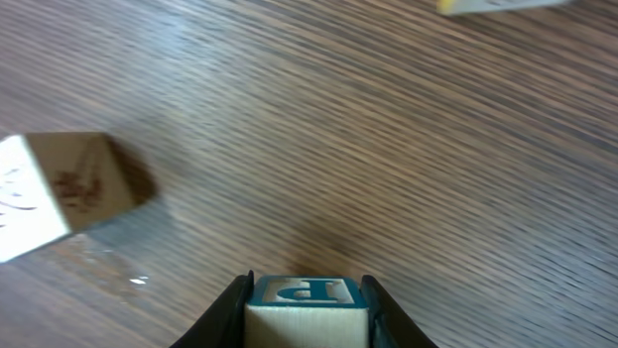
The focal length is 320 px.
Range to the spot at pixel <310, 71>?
100 mm
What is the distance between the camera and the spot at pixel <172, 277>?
118 mm
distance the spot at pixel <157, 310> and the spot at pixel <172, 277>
16 mm
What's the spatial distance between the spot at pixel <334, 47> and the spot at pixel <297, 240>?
63 mm
